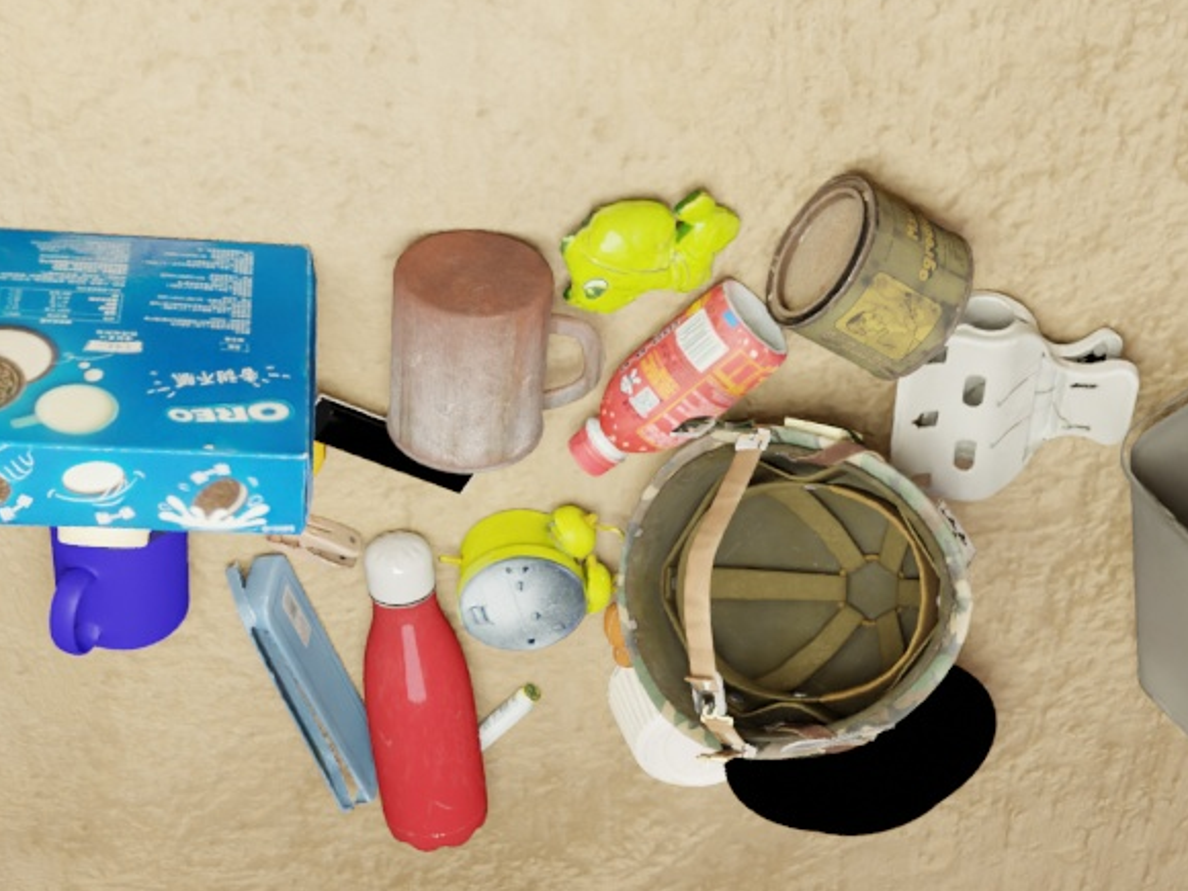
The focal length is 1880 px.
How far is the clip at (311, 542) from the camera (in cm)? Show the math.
Opposite edges: (266, 536), (356, 564)
True size ≈ 5.9 cm
Size in pixels = √((356 − 266)² + (564 − 536)²) = 94 px
Depth = focal length × true size / size in pixels = 1880 × 5.9 / 94 = 118.0 cm
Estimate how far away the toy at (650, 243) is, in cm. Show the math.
Opposite edges: (565, 267), (740, 219)
True size ≈ 10.0 cm
Size in pixels = √((740 − 565)² + (267 − 219)²) = 181 px
Depth = focal length × true size / size in pixels = 1880 × 10.0 / 181 = 103.9 cm
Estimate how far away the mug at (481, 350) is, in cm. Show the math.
Opposite edges: (475, 229), (475, 472)
True size ≈ 13.5 cm
Size in pixels = 472 − 229 = 243 px
Depth = focal length × true size / size in pixels = 1880 × 13.5 / 243 = 104.4 cm
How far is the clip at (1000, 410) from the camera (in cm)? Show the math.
Opposite edges: (894, 395), (1136, 395)
True size ≈ 14.4 cm
Size in pixels = 1136 − 894 = 242 px
Depth = focal length × true size / size in pixels = 1880 × 14.4 / 242 = 111.9 cm
